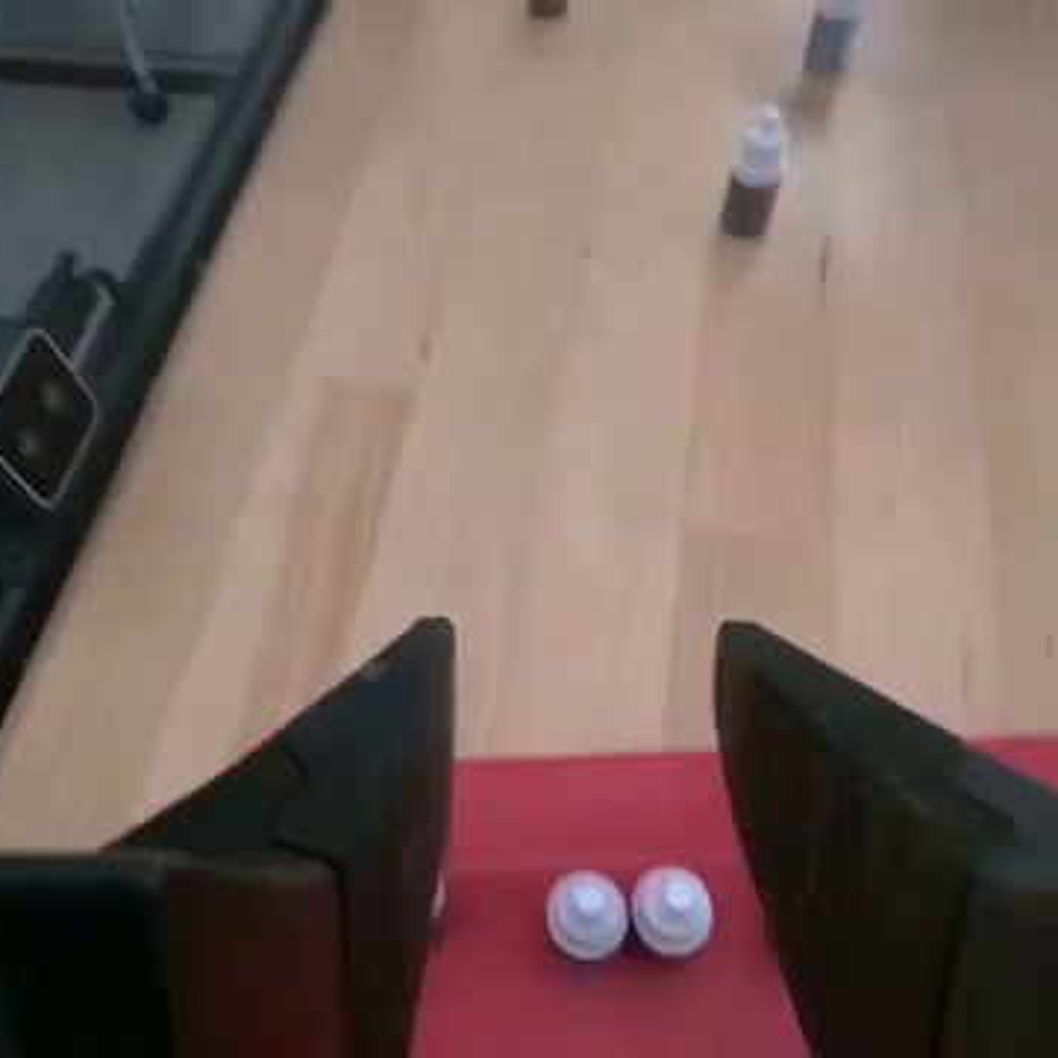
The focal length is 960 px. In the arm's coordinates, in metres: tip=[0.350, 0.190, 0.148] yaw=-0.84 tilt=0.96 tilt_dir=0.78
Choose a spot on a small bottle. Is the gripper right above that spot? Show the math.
Small bottle: pixel (753, 186)
Going straight down, the gripper lands at: (581, 912)
Gap right in the picture: about 0.074 m
Gap up in the picture: about 0.249 m
Picture right, in the arm's axes = (cos(yaw), sin(yaw)) = (cos(-0.84), sin(-0.84)) = (0.667, -0.745)
Picture up, in the arm's axes = (-sin(yaw), cos(yaw)) = (0.745, 0.667)
Move = gap right * picture right + gap up * picture up = 0.074 * (0.667, -0.745) + 0.249 * (0.745, 0.667) = (0.235, 0.111) m
New position = tip + move = (0.350, 0.190) + (0.235, 0.111) = (0.585, 0.301) m
Length of the move = sqrt(0.235^2 + 0.111^2) = 0.260 m
Lined up (within 0.02 m)? 0.260 >= 0.02, so no
